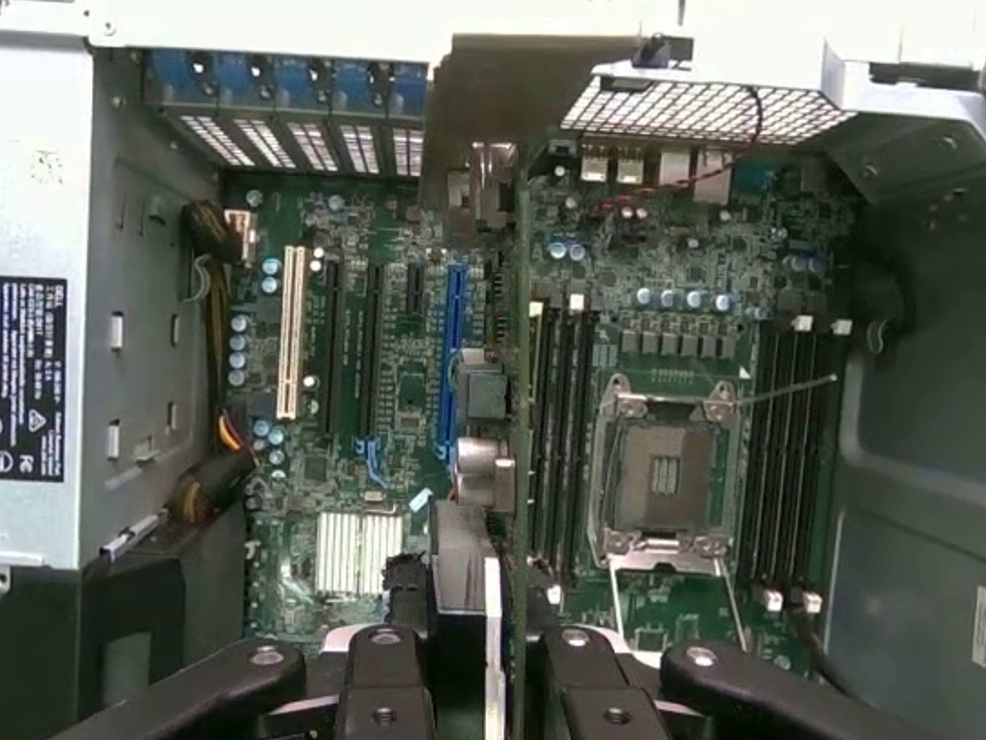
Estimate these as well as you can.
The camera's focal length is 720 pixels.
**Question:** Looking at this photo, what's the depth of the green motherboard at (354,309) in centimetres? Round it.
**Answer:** 37cm

